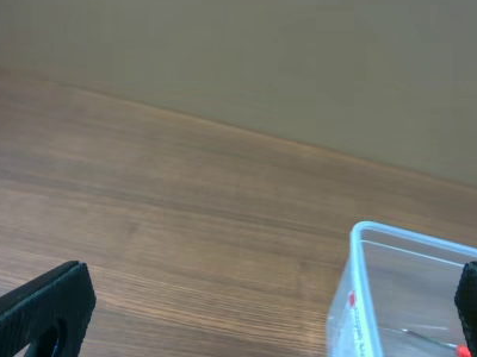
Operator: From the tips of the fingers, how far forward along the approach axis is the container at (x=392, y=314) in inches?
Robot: 6.5 in
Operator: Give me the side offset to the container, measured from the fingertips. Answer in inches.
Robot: right: 3.9 in
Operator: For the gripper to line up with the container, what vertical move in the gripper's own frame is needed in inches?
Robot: down: 8.1 in
